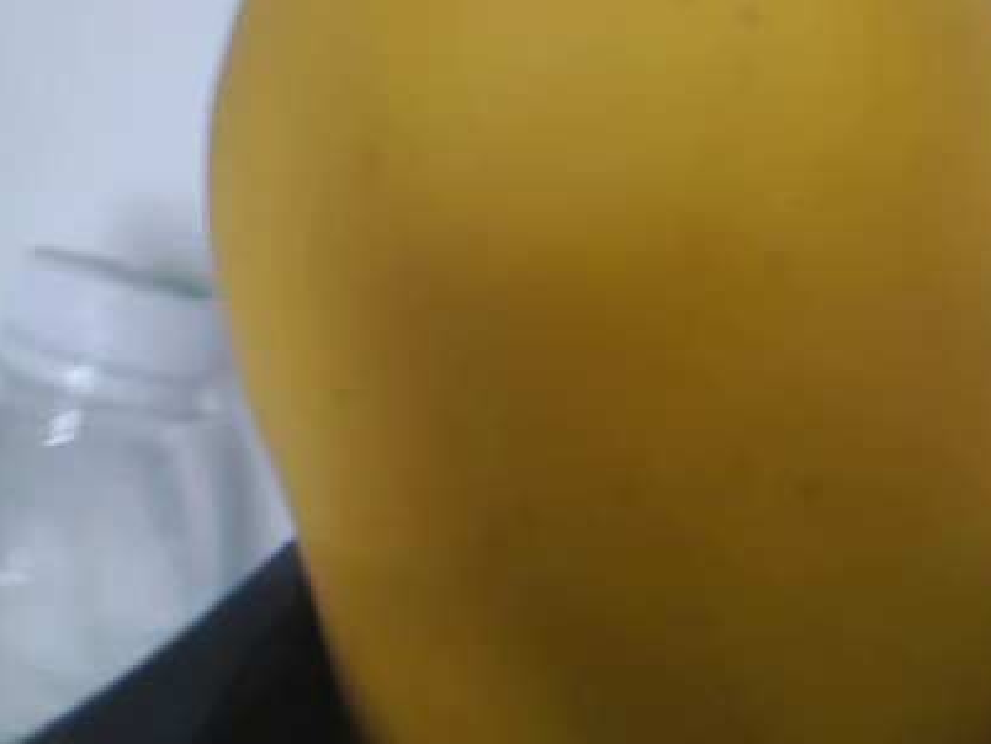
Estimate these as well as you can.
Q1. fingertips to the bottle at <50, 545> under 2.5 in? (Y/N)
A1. N

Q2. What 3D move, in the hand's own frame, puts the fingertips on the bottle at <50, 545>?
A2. left: 4.5 in; down: 2.0 in; forward: 3.4 in

